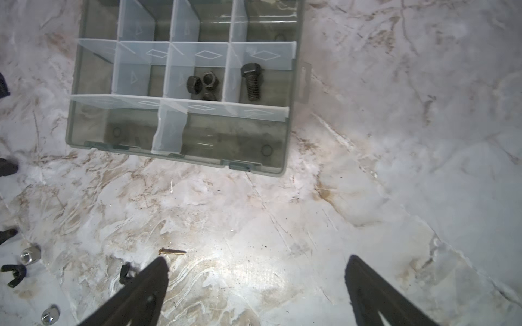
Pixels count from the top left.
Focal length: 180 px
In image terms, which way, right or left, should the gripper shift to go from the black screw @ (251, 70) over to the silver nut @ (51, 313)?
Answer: left
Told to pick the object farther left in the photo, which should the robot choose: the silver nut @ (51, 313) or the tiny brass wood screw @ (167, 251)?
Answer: the silver nut
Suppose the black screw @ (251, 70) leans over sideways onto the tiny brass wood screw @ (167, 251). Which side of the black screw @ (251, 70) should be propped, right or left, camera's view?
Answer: left
